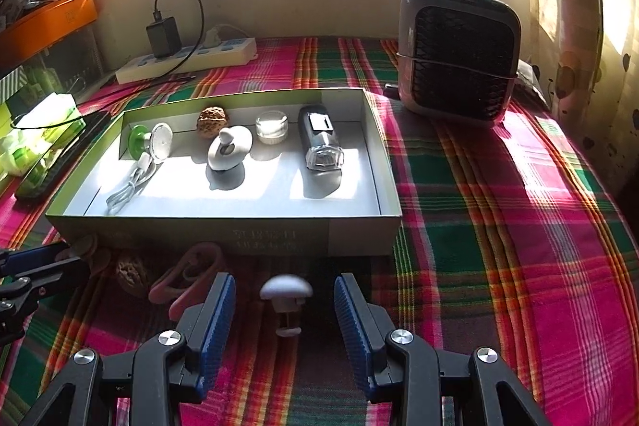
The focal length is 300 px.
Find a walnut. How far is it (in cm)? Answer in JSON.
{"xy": [213, 119], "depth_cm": 24.2}
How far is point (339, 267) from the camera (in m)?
0.163
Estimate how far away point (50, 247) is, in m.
0.163
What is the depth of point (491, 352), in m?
0.062
